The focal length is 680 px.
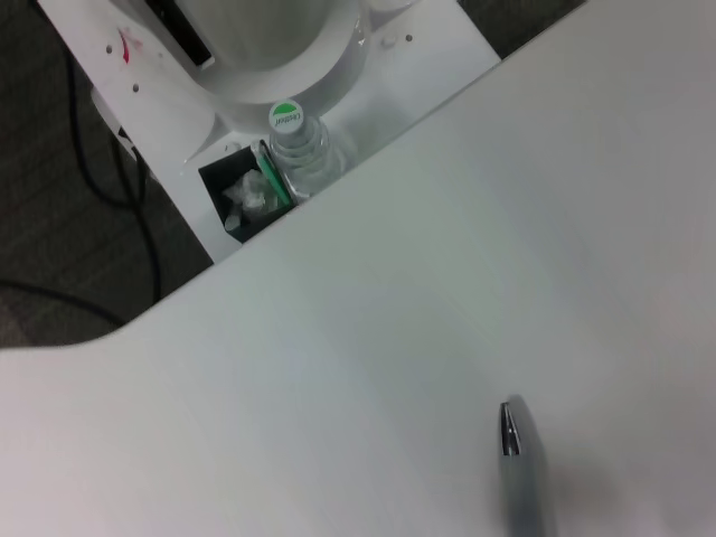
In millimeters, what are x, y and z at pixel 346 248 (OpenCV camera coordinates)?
(-7, -8, 239)

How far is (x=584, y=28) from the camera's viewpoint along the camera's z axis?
0.24 meters

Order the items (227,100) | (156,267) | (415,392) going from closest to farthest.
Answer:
(415,392) → (227,100) → (156,267)

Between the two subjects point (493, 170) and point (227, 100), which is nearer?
point (493, 170)

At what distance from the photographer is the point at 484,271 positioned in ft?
0.77

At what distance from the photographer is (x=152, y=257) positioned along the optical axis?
1.07 m

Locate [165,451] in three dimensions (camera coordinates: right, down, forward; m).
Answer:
(-0.069, 0.062, 0.234)

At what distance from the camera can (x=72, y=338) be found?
1065mm

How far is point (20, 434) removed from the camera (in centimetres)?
23.8

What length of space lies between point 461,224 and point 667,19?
10.2 cm

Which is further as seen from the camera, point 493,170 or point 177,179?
point 177,179

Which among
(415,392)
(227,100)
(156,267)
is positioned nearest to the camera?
(415,392)

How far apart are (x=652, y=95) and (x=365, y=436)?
154 mm

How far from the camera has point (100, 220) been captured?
1083mm

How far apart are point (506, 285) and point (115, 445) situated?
0.14 meters

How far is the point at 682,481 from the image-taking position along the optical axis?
222mm

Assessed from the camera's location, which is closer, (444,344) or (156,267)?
(444,344)

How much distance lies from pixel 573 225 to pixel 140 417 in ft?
0.54

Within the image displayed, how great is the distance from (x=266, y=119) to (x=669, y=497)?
0.58 m

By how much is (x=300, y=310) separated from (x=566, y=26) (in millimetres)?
138

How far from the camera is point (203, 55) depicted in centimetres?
62.0

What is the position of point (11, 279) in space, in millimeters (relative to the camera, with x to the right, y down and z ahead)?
(-558, 14, 1080)

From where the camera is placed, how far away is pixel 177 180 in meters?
0.78
